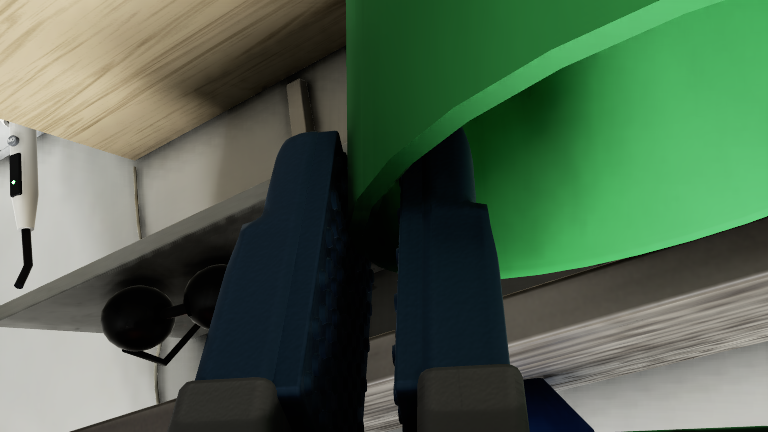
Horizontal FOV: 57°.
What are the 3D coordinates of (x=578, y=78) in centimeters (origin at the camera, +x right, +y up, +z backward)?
(4.9, 3.4, -17.7)

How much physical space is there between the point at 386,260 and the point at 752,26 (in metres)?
0.10

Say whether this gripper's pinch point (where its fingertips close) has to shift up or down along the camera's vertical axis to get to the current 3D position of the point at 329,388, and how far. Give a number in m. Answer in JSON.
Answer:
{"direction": "down", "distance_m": 0.025}

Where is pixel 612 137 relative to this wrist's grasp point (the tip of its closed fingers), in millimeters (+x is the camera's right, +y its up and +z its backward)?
(56, 18, -43)

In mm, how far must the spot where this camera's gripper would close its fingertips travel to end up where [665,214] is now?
77

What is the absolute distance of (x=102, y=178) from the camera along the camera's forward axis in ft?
2.78

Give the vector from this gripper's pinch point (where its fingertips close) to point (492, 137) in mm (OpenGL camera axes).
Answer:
(26, 17, -39)

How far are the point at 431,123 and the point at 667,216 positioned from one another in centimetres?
10.6

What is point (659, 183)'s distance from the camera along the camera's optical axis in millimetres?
170

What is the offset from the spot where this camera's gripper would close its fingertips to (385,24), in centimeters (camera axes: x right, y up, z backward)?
(0.0, 2.5, 3.3)

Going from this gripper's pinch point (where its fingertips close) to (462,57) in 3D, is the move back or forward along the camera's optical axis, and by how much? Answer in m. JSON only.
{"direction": "back", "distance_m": 0.049}

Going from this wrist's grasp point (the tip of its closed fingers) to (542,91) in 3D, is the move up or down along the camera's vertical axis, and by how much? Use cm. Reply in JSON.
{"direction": "up", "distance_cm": 3.0}

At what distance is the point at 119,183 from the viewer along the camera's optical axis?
0.83 m

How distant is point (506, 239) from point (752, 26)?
7.2 centimetres

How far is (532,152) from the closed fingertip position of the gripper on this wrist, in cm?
5.7

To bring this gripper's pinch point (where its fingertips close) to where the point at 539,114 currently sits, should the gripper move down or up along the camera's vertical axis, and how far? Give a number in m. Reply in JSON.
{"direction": "up", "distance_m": 0.024}

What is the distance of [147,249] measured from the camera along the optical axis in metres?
0.46

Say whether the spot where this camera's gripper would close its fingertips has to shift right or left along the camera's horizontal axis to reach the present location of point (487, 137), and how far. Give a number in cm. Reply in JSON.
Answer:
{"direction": "right", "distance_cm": 2.4}

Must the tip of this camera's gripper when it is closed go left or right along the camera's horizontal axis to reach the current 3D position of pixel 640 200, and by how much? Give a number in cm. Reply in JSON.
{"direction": "right", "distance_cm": 6.2}

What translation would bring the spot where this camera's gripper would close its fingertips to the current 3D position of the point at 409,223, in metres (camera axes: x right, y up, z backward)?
(0.003, -0.003, 0.032)
